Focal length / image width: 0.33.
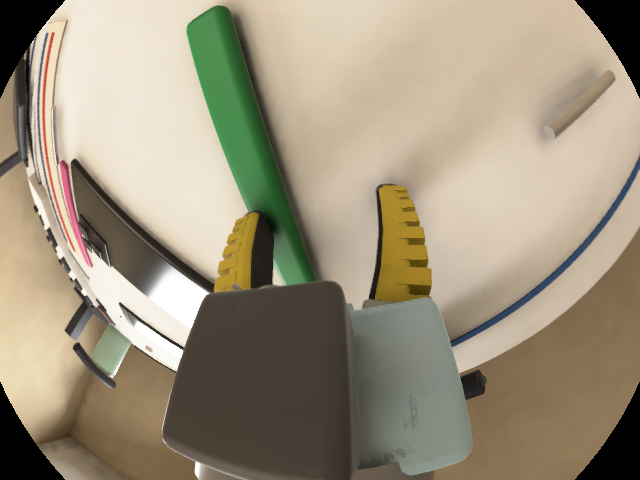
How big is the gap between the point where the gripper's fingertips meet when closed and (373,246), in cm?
5.8

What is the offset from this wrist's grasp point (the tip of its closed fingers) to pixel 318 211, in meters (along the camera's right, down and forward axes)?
(-0.002, -0.006, 0.018)

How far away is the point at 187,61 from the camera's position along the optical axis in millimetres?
93

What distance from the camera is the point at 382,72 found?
0.094 m

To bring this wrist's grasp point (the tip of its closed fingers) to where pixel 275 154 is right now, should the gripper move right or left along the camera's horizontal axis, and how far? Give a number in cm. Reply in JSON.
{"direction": "left", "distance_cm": 3.2}

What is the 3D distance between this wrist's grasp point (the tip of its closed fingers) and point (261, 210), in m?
0.043

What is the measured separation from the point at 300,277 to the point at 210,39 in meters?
0.194

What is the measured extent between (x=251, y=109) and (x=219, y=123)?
0.91 inches

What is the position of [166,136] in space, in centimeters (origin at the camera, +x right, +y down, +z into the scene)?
(-13.1, -8.8, 13.1)

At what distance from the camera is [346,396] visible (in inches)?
0.87

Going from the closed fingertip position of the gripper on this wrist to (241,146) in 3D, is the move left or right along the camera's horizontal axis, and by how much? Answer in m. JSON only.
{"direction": "left", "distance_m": 0.050}

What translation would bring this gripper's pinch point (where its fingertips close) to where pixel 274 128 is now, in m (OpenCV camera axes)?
(-0.031, -0.059, -0.017)

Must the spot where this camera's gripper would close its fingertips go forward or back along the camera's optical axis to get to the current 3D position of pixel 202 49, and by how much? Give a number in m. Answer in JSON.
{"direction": "back", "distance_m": 0.065}

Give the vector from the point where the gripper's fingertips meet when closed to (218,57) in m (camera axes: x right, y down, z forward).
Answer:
(-0.061, -0.092, -0.061)

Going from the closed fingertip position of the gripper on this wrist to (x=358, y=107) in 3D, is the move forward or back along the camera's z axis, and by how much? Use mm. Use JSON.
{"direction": "back", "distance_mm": 32}

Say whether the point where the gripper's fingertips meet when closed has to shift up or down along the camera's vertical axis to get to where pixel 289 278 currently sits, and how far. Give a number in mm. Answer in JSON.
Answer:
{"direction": "down", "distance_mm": 50}

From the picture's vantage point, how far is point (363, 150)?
127mm

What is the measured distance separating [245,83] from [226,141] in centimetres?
3.9

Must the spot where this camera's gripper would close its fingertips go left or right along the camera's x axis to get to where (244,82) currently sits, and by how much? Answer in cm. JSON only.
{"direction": "left", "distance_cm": 4.5}

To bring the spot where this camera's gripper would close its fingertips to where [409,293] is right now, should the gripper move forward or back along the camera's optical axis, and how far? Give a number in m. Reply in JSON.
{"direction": "back", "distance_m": 0.072}
